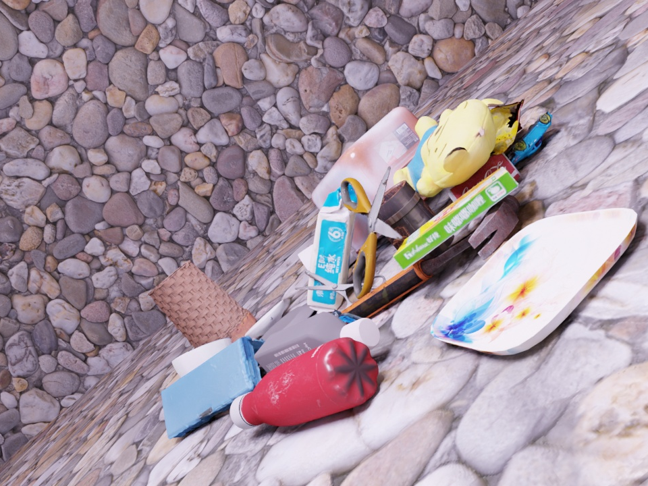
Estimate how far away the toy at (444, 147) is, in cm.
90.8
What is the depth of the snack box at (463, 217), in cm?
78.6
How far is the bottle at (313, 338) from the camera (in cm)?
75.5
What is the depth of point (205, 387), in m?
0.994
